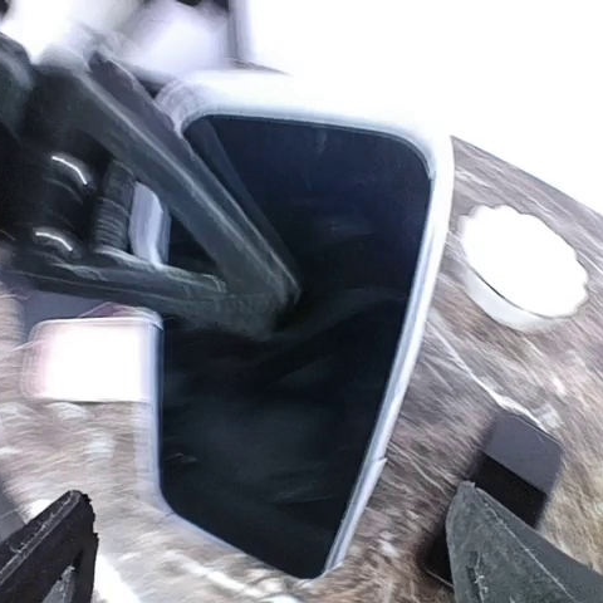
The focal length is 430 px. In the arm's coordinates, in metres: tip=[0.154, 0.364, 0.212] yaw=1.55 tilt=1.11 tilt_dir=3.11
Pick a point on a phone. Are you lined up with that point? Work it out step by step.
Phone: pixel (519, 461)
Spot straight below the gripper: (270, 544)
Gap right in the image ~ 0.198 m
Gap up in the image ~ 0.061 m
Image right, in the arm's axes = (cos(yaw), sin(yaw)) = (cos(1.55), sin(1.55)) = (0.021, 1.000)
Image up, in the arm's axes = (-sin(yaw), cos(yaw)) = (-1.000, 0.021)
Move = gap right * image right + gap up * image up = 0.198 * (0.021, 1.000) + 0.061 * (-1.000, 0.021) = (-0.057, 0.199) m
Target = tip + move = (0.154, 0.364) + (-0.057, 0.199) = (0.097, 0.563) m
Length of the move = sqrt((-0.057)**2 + 0.199**2) = 0.207 m
Lined up (within 0.02 m)? 0.207 >= 0.02, so no
